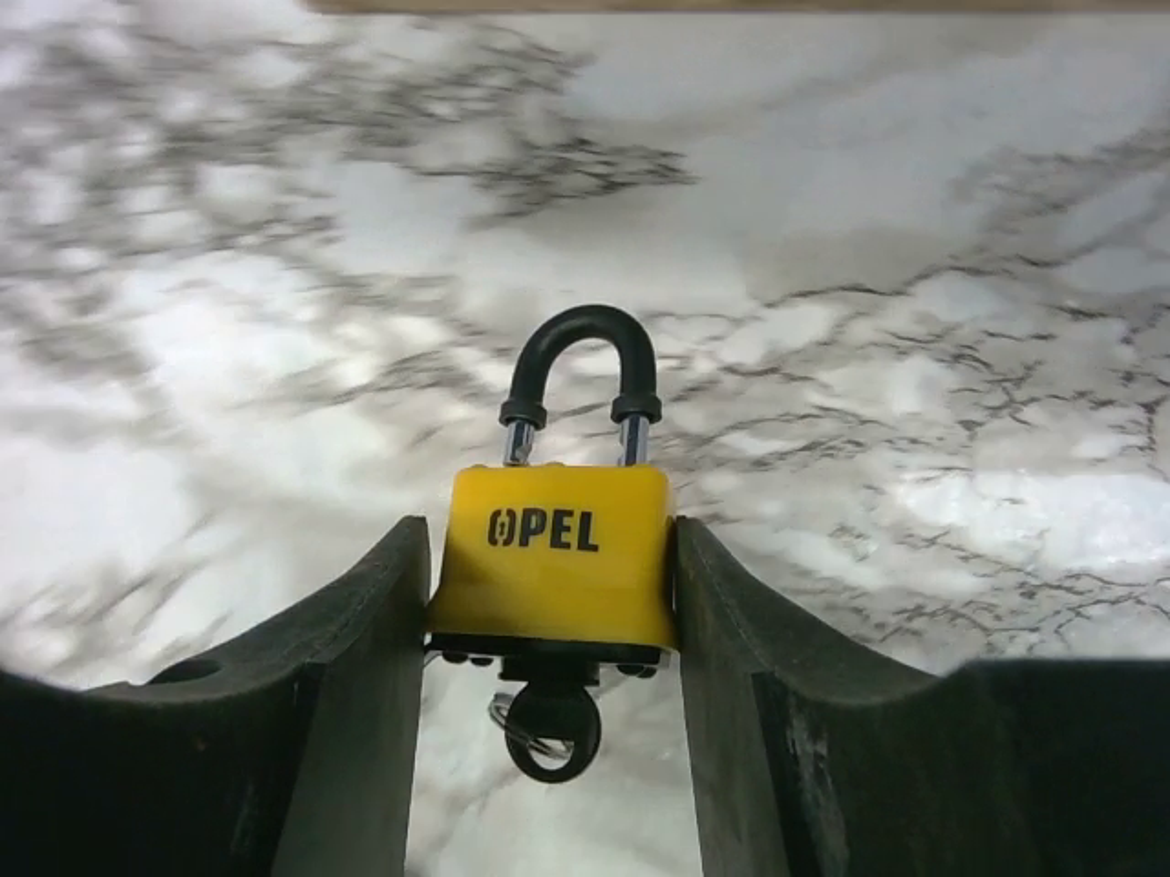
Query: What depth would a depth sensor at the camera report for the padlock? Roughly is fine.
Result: Seen from the camera, the padlock lies at a depth of 13 cm.
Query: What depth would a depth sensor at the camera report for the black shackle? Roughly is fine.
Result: Seen from the camera, the black shackle lies at a depth of 15 cm.
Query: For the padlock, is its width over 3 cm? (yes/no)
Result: yes
